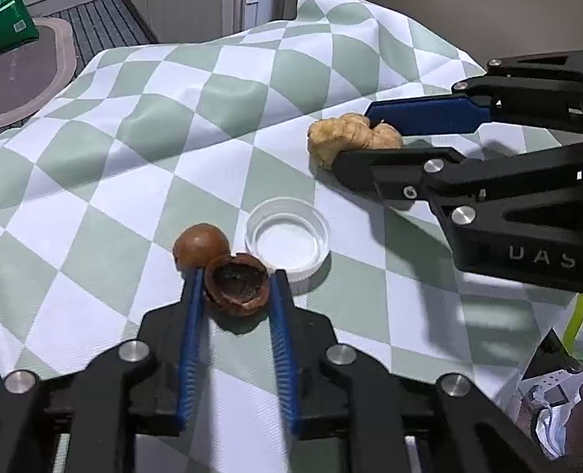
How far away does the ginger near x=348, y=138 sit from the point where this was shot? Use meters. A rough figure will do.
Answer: approx. 0.15 meters
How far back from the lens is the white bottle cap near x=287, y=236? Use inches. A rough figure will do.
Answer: approx. 5 inches
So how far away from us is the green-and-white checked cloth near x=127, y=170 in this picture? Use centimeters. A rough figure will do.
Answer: approx. 14 centimeters
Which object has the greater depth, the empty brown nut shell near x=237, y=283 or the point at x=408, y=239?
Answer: the point at x=408, y=239
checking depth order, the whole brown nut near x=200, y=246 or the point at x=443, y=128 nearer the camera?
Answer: the whole brown nut near x=200, y=246
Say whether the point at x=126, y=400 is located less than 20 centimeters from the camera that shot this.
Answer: yes
